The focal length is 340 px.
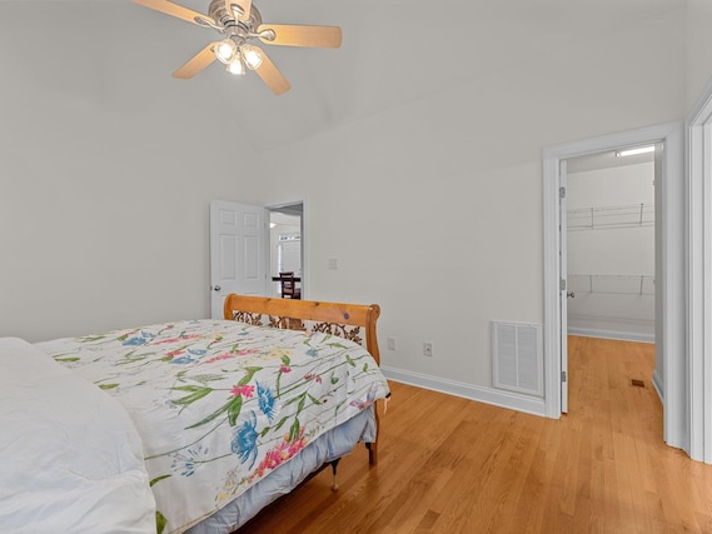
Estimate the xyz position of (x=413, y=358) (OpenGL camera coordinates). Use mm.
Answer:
(534, -862, -3237)

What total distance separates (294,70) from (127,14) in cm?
156

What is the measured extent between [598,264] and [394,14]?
15.4 feet

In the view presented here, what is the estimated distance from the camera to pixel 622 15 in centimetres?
226

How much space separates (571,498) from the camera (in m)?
1.69

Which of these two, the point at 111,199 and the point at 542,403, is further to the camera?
the point at 111,199

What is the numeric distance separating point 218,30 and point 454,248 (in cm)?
229

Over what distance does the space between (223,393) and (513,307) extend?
2.35 m

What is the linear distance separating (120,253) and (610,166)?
20.8ft

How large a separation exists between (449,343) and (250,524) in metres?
2.07

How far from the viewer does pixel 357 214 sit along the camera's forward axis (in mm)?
3589

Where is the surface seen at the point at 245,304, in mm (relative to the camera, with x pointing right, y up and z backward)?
(-796, -269, -2417)

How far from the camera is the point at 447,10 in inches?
100

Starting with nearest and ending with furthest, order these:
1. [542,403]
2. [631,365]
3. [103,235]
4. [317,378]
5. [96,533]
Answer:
[96,533], [317,378], [542,403], [103,235], [631,365]

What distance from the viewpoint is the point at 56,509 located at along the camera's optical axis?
60cm

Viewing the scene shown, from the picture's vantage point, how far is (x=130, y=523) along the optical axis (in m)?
0.65

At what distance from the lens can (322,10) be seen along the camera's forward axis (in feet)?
9.06

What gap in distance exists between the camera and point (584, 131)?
2.46 metres

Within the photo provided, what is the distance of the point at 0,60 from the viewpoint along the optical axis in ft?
8.26

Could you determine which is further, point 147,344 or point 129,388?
point 147,344

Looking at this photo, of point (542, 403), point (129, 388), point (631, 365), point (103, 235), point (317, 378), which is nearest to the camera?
point (129, 388)

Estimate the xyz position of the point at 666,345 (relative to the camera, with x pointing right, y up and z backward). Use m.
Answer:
(1.92, -0.49, -2.20)

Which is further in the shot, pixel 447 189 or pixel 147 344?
pixel 447 189
